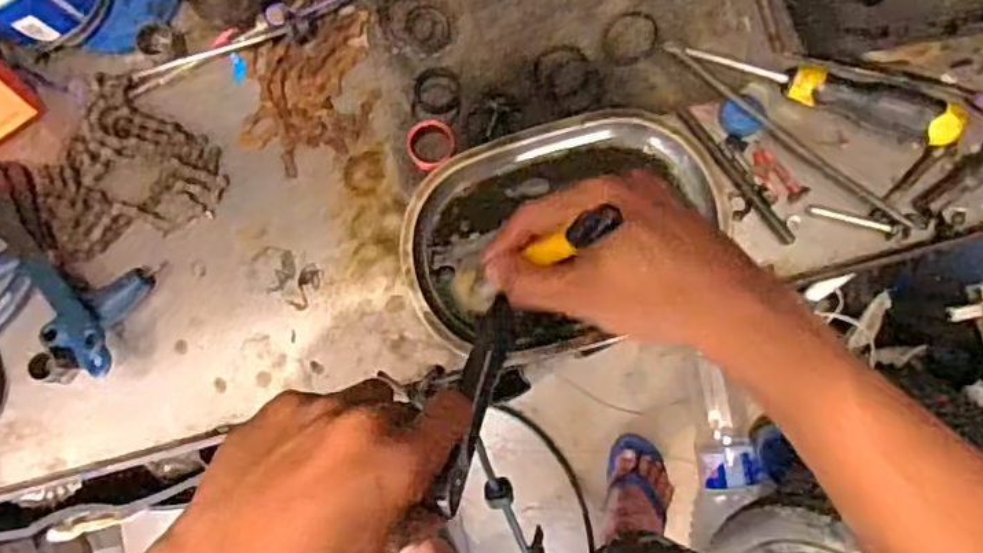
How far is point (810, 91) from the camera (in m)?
0.53
